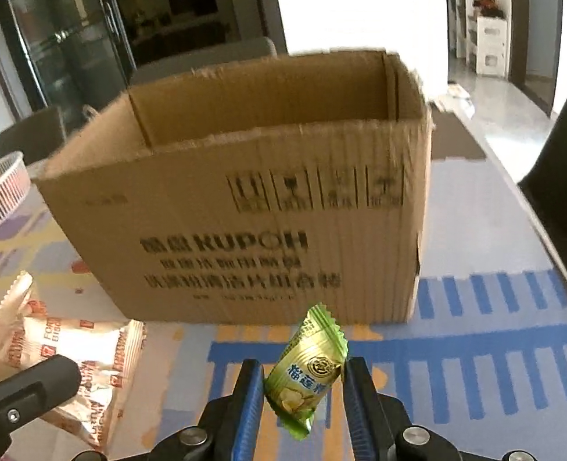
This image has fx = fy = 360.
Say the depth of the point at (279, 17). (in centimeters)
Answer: 115.0 cm
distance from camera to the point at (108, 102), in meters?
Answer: 1.611 m
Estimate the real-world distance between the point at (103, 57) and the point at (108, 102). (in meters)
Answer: 0.254 m
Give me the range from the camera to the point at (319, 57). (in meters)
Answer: 0.253 m
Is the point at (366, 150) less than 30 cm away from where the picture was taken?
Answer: yes
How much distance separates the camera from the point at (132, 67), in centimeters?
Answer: 144.3 cm
